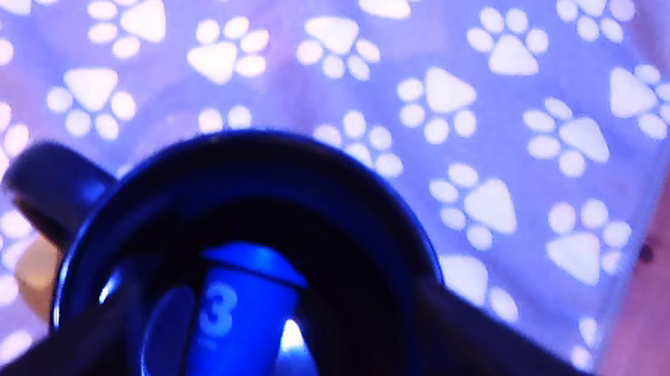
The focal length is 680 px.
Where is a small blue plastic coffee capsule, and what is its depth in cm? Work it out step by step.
Position in the image: (252, 286)
Edge pixels: (200, 311), (283, 330)
Span in the image = √((283 - 200)² + (330 - 311)²) = 85 px
Real span ≈ 2.5 cm
Depth = focal length × real span / span in the image = 680 × 2.5 / 85 = 20.0 cm
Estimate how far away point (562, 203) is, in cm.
25.1
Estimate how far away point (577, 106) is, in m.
0.27
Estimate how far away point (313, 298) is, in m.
0.21
